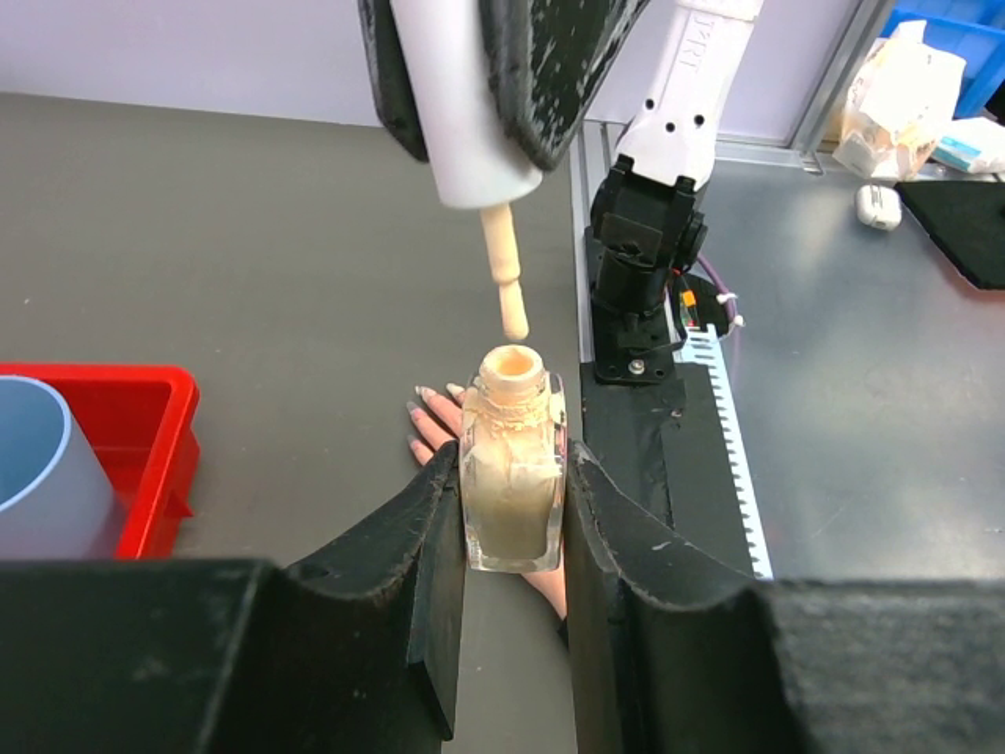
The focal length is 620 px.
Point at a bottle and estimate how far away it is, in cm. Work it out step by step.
Location: (514, 399)
Opposite edges: (460, 458), (566, 458)
Span in the image = 566 - 460 = 106 px
Actual span ~ 2.0 cm
Distance from the camera = focal length * actual span / span in the image = 620 * 2.0 / 106 = 11.7 cm
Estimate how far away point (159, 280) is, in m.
0.545
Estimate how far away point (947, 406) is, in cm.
53.5
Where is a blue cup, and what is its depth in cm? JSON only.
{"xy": [57, 498], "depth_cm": 30.1}
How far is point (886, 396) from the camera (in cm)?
53.5
